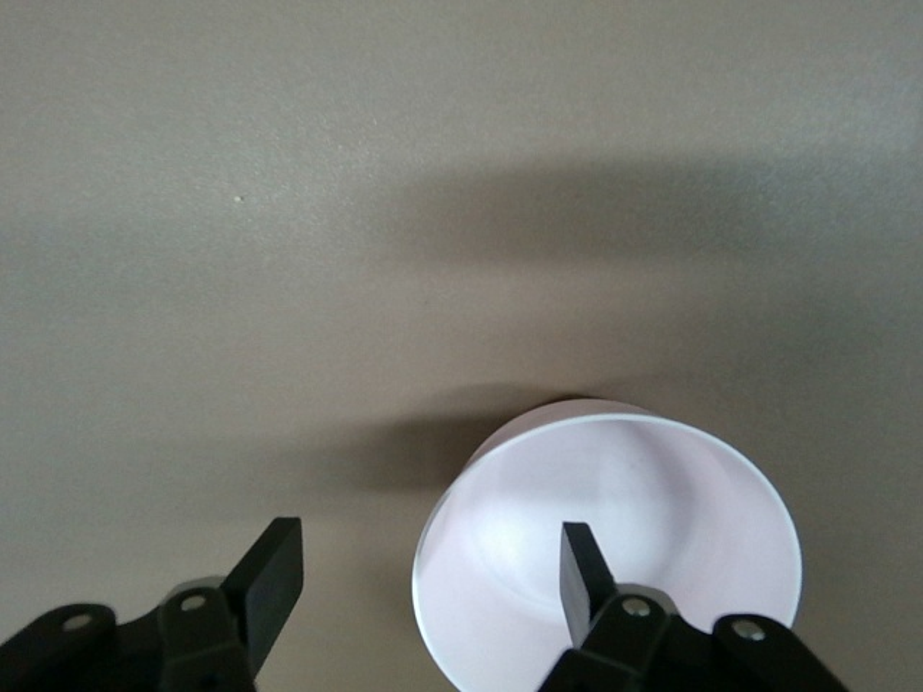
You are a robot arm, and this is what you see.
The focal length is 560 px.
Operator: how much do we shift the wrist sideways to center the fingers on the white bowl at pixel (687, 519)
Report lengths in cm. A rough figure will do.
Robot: 9 centimeters right.
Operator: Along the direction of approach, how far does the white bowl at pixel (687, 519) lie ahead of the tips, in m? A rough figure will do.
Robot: 0.04 meters.
